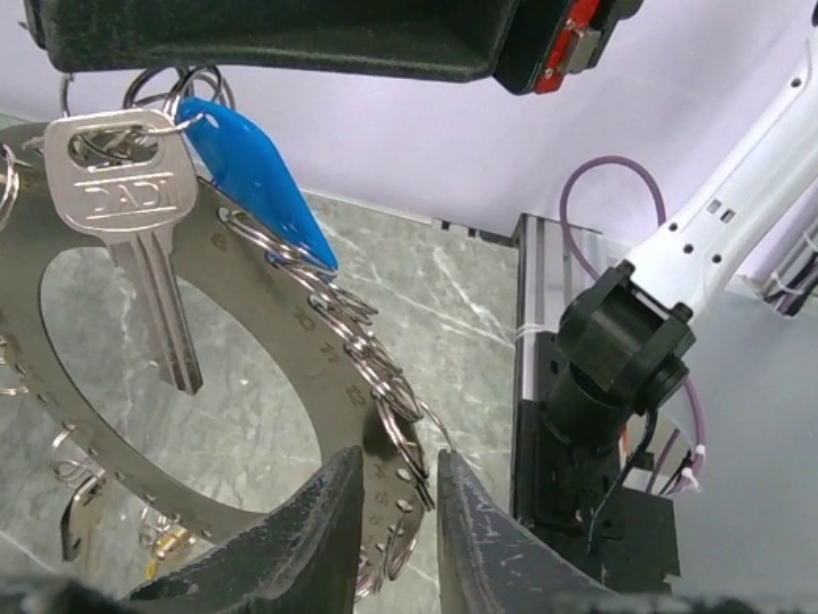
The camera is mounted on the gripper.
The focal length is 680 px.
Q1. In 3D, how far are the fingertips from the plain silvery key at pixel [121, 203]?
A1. roughly 0.075 metres

